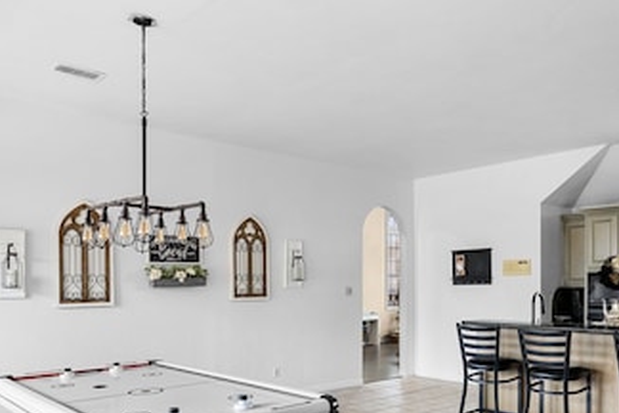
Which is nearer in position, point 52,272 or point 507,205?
point 52,272

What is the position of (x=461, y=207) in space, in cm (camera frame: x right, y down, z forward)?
(200, 3, 792)

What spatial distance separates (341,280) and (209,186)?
206cm

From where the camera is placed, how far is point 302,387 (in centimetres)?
690

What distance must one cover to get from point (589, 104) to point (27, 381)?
4.78 metres

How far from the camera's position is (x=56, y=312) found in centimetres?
521

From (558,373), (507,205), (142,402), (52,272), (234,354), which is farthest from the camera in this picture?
(507,205)

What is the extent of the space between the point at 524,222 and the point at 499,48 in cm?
370

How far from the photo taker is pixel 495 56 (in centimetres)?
411

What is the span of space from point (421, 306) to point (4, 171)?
5356mm

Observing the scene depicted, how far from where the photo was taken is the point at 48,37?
3.88 metres

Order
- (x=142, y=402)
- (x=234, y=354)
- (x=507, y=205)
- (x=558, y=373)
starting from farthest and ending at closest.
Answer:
(x=507, y=205) → (x=234, y=354) → (x=558, y=373) → (x=142, y=402)

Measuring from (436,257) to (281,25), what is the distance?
511 cm

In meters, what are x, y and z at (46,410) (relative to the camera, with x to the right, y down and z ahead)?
(-1.34, 1.05, 3.06)

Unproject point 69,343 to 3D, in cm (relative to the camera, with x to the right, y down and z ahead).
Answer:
(-207, 119, 523)

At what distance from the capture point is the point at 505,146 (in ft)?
21.9

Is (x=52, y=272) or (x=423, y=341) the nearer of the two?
(x=52, y=272)

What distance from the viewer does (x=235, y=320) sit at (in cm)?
638

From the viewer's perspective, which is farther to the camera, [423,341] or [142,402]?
[423,341]

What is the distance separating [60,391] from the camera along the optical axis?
362cm

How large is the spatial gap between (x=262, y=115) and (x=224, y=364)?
2.57 metres

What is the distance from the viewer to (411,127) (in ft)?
19.3

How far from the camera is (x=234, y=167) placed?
6599mm
